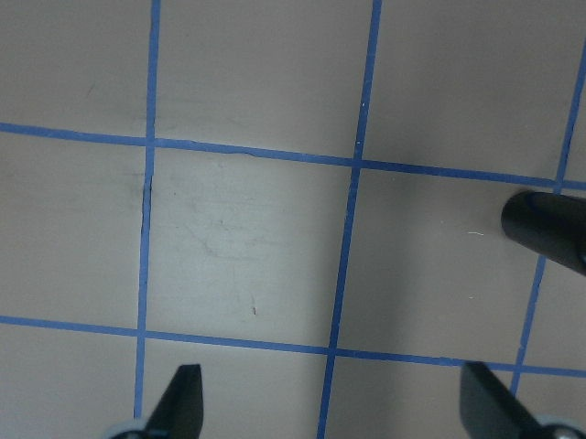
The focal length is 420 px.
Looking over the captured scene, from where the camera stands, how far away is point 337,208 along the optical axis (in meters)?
0.506

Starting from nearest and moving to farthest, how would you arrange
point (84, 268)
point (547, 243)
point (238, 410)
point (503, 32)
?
point (547, 243), point (503, 32), point (84, 268), point (238, 410)

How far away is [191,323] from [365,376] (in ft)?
0.761

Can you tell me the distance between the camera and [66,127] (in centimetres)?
48.7

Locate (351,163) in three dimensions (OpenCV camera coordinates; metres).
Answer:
(0.063, -0.065, 0.496)

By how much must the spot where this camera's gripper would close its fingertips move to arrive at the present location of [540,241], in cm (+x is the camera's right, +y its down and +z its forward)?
(23.2, -3.5, 26.3)

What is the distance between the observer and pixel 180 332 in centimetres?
53.3

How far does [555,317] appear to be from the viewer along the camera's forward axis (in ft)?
1.745

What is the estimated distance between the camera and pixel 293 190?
50.2cm

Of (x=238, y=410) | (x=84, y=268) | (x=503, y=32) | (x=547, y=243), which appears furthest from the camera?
(x=238, y=410)

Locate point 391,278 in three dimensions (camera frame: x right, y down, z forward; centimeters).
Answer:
(11.6, 7.4, 52.2)

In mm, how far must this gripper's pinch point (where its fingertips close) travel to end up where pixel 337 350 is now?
395

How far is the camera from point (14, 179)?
49.7cm

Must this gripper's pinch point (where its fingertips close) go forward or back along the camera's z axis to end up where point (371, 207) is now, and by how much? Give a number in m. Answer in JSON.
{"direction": "forward", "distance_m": 0.346}

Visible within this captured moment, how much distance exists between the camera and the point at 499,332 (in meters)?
0.535

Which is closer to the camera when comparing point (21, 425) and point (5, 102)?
point (5, 102)

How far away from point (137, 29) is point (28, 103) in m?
0.152

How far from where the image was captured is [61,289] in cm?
52.1

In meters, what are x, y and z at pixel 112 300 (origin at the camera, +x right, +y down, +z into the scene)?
(-0.229, 0.101, 0.524)

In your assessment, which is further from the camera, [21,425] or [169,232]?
[21,425]

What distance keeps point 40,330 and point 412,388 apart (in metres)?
0.479

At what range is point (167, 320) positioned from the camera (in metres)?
0.530

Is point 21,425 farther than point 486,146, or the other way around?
point 21,425

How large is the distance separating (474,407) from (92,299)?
50.0 centimetres

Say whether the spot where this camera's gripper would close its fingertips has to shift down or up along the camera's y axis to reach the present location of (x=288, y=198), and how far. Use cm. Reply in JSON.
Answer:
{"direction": "up", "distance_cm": 8.2}

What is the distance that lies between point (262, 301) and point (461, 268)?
24.9cm

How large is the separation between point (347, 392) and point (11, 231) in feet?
1.515
